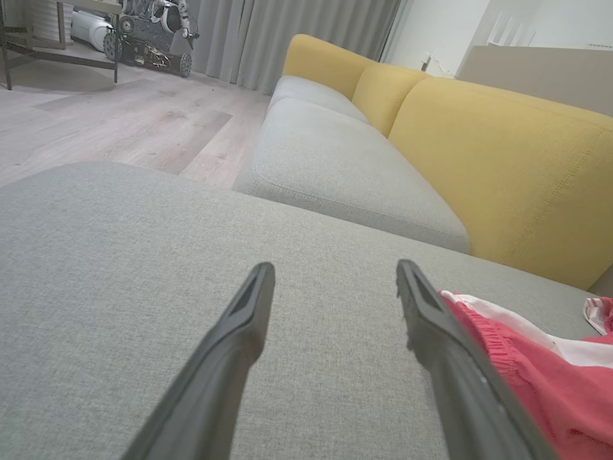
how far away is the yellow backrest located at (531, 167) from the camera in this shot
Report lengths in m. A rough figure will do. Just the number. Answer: 0.7
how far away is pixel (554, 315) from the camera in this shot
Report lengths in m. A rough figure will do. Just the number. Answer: 0.4
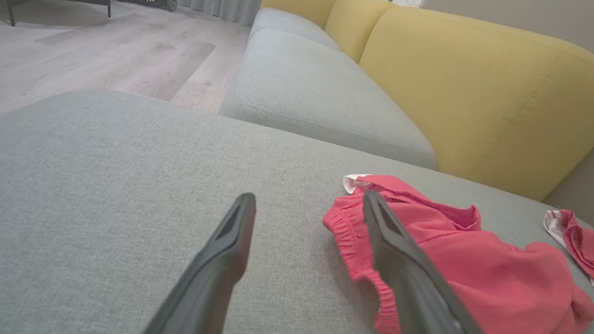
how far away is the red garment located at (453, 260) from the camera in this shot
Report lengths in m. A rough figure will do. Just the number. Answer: 0.2
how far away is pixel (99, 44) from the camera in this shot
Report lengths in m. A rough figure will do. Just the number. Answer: 1.5
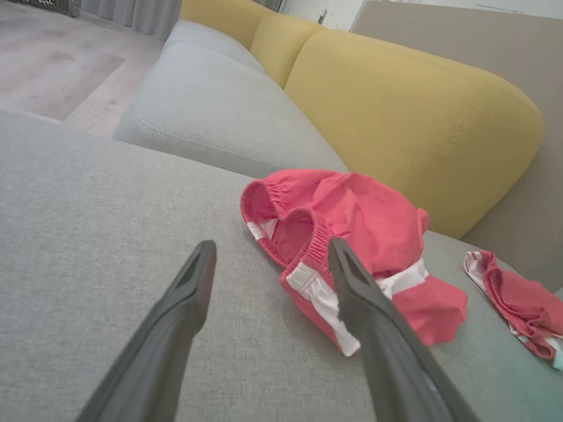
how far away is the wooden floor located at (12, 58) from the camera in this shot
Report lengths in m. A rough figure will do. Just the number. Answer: 1.3
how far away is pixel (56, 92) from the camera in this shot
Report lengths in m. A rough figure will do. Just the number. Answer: 1.2
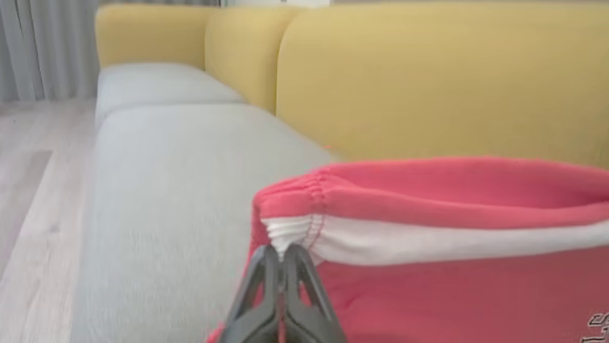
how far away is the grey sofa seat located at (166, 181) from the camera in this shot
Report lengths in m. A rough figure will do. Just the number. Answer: 0.7
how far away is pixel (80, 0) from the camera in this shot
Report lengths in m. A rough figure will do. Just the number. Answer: 2.9
